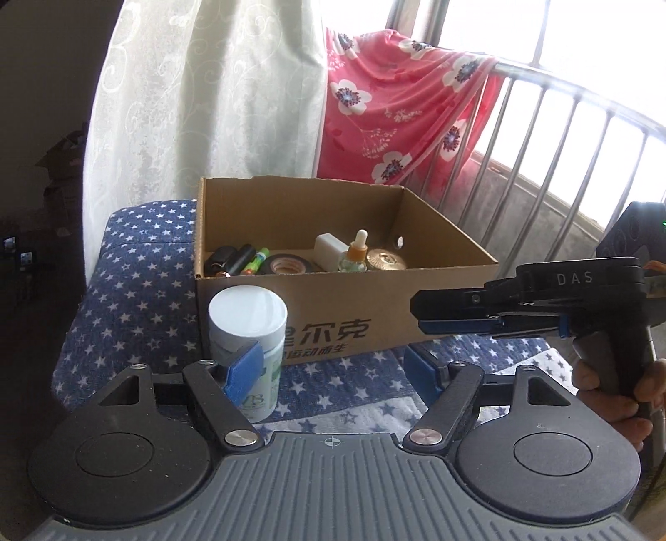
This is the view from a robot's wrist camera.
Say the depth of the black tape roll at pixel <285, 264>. Approx. 41.7 centimetres.
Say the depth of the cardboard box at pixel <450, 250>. Approx. 39.8 centimetres.
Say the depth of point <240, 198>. Approx. 39.0 centimetres.
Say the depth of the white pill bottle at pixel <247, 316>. Approx. 19.1 centimetres.
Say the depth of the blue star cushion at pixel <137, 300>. Approx. 30.7 centimetres.
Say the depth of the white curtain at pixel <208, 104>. Approx. 78.2 centimetres.
